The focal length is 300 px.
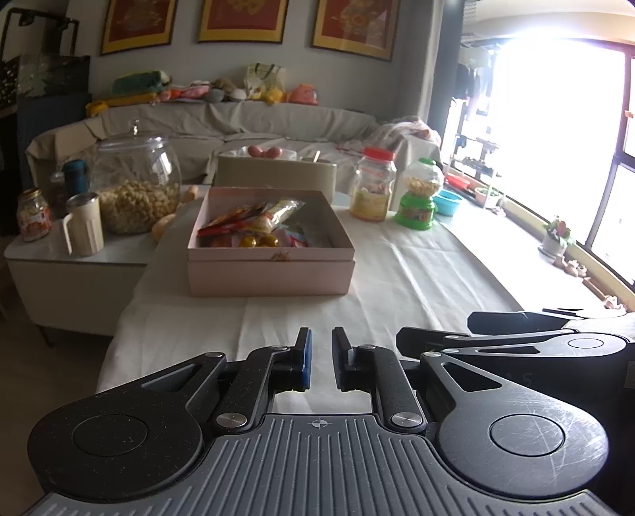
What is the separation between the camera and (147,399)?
6.1 centimetres

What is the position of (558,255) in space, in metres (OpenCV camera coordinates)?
(2.108, -0.054, 1.978)

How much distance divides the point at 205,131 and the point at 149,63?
86.3 cm

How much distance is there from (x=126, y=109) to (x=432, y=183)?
7.403 ft

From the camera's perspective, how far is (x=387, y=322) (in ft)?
1.139

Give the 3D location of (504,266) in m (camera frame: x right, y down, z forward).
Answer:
(1.301, 0.035, 1.792)

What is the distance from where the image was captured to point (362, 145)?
1.810 meters

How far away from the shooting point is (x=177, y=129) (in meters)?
1.851

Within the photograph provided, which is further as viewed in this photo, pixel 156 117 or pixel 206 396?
pixel 156 117

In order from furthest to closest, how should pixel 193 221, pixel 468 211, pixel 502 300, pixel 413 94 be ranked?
1. pixel 468 211
2. pixel 413 94
3. pixel 193 221
4. pixel 502 300

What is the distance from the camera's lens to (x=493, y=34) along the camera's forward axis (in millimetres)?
2237

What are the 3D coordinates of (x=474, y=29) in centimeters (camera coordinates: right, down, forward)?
(171.7, -256.5, 217.0)

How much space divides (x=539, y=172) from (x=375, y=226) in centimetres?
300.7

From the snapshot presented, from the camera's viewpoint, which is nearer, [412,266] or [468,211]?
[412,266]

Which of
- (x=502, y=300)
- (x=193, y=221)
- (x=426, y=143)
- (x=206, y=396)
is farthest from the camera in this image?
(x=426, y=143)

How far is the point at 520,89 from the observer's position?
2.305 meters

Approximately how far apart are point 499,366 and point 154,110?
239.9 cm

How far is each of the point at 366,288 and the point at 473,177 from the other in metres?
3.799

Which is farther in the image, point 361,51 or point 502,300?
point 361,51

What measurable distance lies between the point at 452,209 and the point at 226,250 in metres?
2.572

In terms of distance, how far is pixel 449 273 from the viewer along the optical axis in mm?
473

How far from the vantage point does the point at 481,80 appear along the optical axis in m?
2.366

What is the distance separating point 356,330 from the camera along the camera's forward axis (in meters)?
0.329
